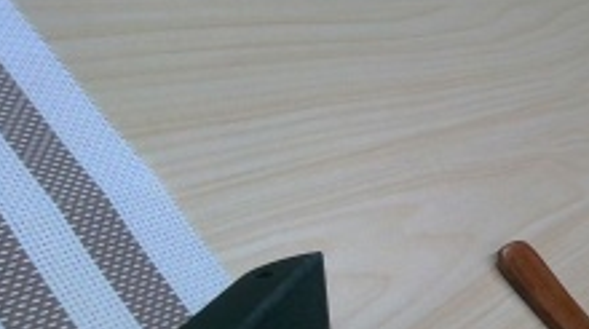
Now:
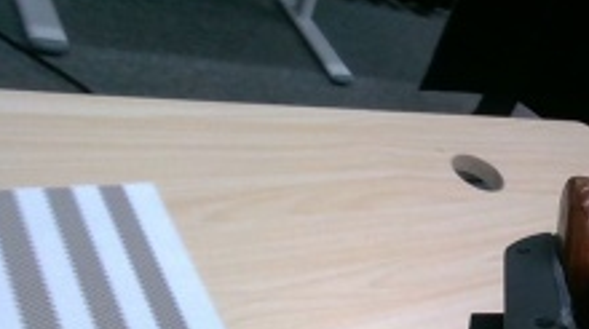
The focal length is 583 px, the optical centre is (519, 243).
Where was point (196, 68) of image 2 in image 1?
out of view
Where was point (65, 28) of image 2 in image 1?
out of view
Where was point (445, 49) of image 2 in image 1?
out of view
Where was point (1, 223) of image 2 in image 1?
out of view
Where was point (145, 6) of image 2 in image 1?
out of view
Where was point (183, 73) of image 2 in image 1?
out of view
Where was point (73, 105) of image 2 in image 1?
out of view
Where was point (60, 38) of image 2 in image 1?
out of view
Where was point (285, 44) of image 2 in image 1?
out of view
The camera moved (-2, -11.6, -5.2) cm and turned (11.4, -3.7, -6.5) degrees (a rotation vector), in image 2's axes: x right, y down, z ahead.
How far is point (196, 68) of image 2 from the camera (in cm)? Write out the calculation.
Match in image 1: out of view, so can't triangulate
Depth by eye ≈ 157.0 cm
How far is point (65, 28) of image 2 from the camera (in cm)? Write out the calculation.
Match in image 1: out of view, so can't triangulate
Depth by eye ≈ 144.3 cm
